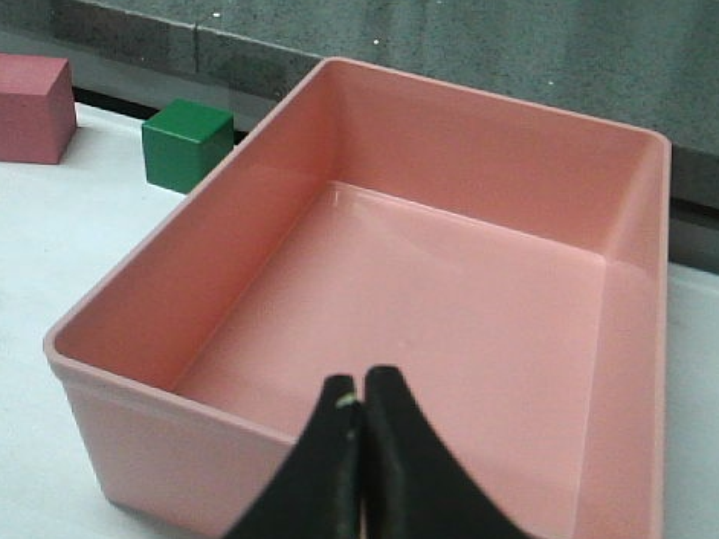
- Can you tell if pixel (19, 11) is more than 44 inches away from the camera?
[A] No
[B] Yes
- A
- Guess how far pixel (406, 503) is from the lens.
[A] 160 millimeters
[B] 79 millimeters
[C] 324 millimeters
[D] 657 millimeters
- B
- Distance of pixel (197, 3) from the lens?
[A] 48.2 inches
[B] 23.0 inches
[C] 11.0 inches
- B
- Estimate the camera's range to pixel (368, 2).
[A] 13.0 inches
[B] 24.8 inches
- B
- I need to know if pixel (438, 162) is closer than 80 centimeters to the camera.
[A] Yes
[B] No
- A
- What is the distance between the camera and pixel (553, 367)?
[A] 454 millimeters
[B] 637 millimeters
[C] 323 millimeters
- A
